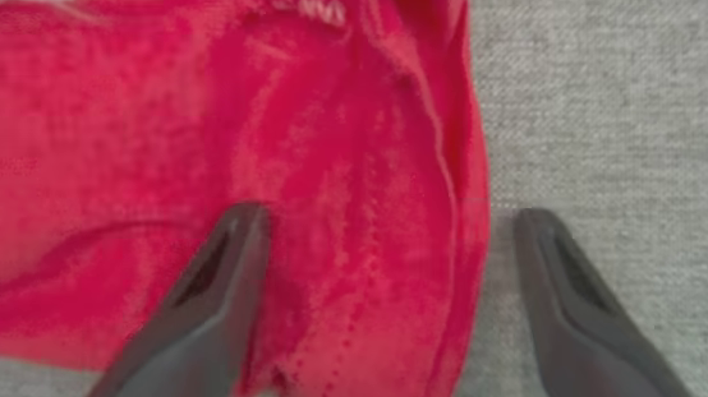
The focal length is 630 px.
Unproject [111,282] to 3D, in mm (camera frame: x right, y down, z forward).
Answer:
(-37, 13, 98)

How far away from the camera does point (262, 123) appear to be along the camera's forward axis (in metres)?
0.096

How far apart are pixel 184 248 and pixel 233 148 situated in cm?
1.7

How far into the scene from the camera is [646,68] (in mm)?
92

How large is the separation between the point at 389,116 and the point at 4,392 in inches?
2.91

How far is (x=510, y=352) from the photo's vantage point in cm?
9.3

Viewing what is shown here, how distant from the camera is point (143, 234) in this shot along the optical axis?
0.322ft

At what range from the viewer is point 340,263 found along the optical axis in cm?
9.4

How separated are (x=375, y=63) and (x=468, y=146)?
0.019 m

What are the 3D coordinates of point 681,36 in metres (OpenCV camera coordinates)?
(0.049, -0.024, 0.091)

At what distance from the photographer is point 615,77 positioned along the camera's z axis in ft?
0.302

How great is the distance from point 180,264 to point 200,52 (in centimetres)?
3.3

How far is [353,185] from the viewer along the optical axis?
9.4 cm

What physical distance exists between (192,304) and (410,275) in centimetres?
3.1

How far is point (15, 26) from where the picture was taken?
99 millimetres

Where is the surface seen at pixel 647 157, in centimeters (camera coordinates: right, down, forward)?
(4.3, -0.6, 9.1)

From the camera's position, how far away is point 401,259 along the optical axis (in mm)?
92

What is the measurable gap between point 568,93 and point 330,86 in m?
0.036
